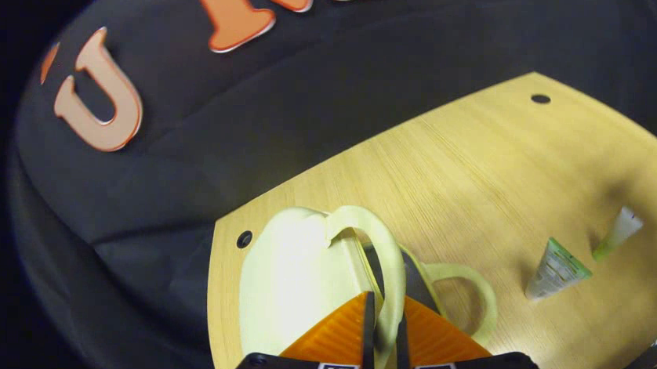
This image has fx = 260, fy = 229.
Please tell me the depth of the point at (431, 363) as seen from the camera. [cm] 6.6 centimetres.
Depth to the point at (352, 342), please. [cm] 8.7 centimetres.
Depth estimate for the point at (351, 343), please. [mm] 86 millimetres.
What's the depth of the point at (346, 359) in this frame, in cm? 7.5 centimetres.
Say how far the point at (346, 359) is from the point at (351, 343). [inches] 0.4 inches.
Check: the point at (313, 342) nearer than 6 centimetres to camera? No.
